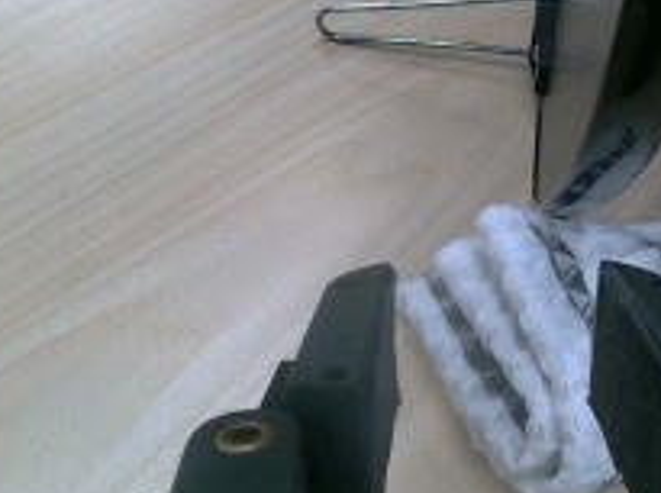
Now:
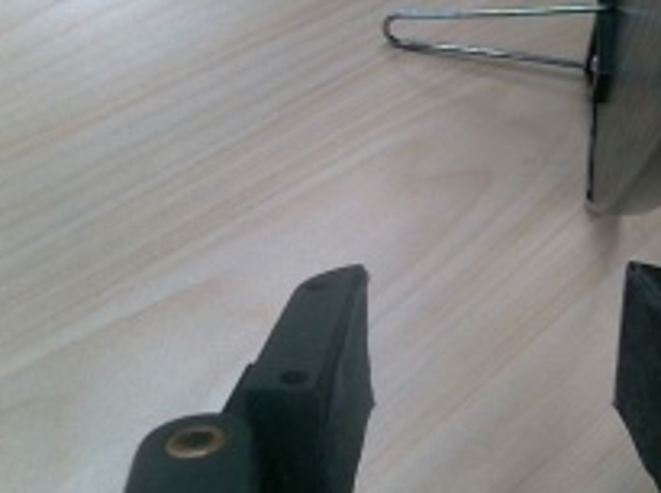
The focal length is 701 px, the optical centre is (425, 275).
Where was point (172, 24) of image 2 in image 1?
[94, 27]
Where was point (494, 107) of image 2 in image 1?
[436, 101]
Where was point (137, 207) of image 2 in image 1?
[59, 225]
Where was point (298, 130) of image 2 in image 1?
[229, 135]
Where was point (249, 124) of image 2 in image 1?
[178, 130]
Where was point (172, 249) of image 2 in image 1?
[97, 268]
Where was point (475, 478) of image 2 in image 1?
[419, 492]
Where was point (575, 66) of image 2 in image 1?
[519, 53]
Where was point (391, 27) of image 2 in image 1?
[325, 21]
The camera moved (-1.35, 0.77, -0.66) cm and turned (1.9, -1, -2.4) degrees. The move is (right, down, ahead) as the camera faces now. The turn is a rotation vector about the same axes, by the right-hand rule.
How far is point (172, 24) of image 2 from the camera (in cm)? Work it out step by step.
Match in image 1: (94, 27)
Lens distortion: small
Corrected for the turn = (94, 27) rotated by (-1.9, 1, 2.4) degrees = (122, 42)
Parallax in x = 122 - 172 = -50 px
Pixels from centre = 122 - 425 = -303 px
Depth = (focal length × move right - pixels from centre × move ahead) / parallax = (701 × (-1.35) - (-303) × (-0.66)) / (-50) = (-946.35 - 199.98) / (-50) = -1146.33 / (-50) = 22.9 cm
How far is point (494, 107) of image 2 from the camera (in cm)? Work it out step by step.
Match in image 1: (436, 101)
Lens distortion: small
Corrected for the turn = (436, 101) rotated by (-1.9, 1, 2.4) degrees = (455, 126)
Parallax in x = 455 - 494 = -39 px
Pixels from centre = 455 - 425 = 30 px
Depth = (focal length × move right - pixels from centre × move ahead) / parallax = (701 × (-1.35) - 30 × (-0.66)) / (-39) = (-946.35 - (-19.8)) / (-39) = -926.55 / (-39) = 23.8 cm
